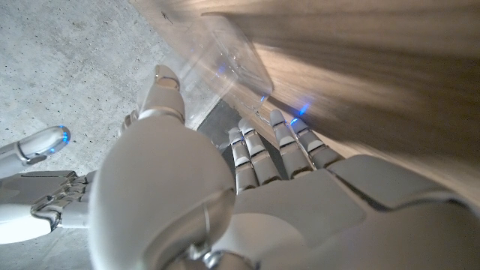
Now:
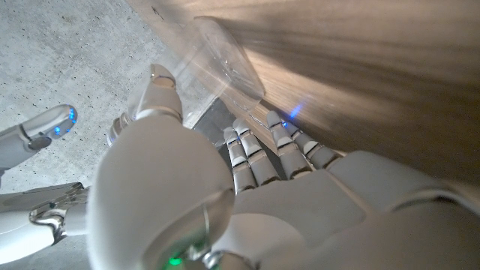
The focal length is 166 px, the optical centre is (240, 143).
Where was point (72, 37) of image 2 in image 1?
[82, 43]
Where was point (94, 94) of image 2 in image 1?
[103, 97]
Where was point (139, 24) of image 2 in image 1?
[146, 27]
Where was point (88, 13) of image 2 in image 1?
[97, 18]
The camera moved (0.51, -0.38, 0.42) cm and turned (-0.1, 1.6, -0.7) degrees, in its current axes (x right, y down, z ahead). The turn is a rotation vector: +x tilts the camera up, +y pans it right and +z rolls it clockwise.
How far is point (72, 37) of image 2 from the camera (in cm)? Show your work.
Same point in image 1: (82, 43)
Lens distortion: small, but non-square pixels can throw off triangulation
Depth ≈ 75.0 cm
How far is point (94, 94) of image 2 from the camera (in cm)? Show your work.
Same point in image 1: (103, 97)
Lens distortion: small
Corrected for the turn = (103, 97) rotated by (0.1, -1.6, 0.7) degrees = (96, 94)
Disparity in x = 96 - 94 = 2 px, too small to triangulate
Depth ≈ 85.5 cm
